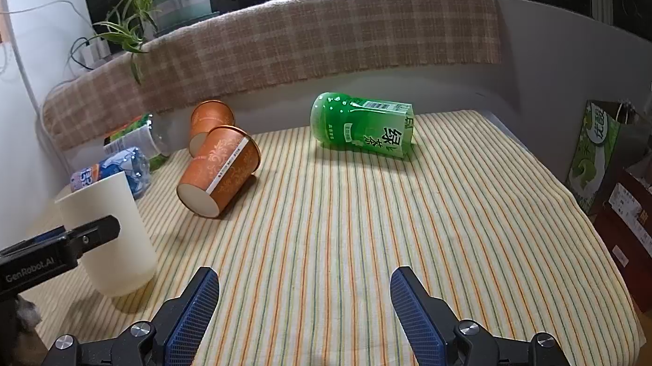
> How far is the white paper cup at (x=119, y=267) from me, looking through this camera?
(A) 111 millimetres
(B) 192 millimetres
B
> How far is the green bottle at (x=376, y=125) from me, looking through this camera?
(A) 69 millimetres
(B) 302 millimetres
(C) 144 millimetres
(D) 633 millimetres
B
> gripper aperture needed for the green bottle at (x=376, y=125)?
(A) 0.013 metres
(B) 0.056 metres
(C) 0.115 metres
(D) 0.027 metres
B
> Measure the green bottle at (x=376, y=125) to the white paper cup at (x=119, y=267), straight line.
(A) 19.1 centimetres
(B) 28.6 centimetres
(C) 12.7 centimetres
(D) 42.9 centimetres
B
